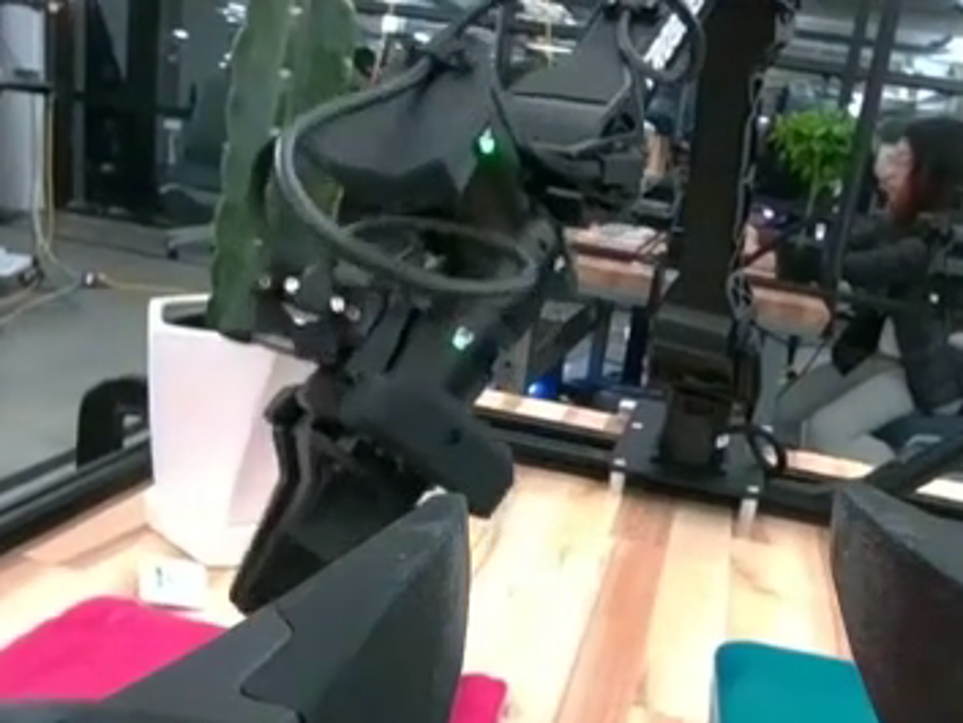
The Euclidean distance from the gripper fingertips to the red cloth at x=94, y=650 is 40.9 cm.
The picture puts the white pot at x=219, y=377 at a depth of 49.0 cm.
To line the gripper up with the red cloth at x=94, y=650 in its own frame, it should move 23.8 cm to the left and 21.4 cm down.
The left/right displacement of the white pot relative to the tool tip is 20.4 cm to the left.
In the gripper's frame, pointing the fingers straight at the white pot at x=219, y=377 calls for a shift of 20.4 cm to the left and 11.4 cm down.
